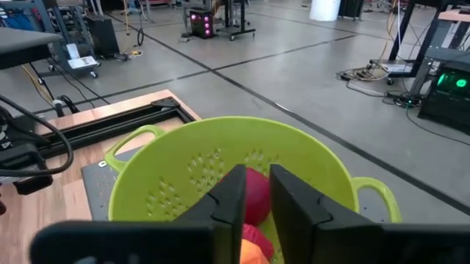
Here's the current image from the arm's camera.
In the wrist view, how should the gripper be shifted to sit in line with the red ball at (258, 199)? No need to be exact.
7 mm to the right, then 53 mm down

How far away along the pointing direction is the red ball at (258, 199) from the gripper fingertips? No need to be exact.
54 mm

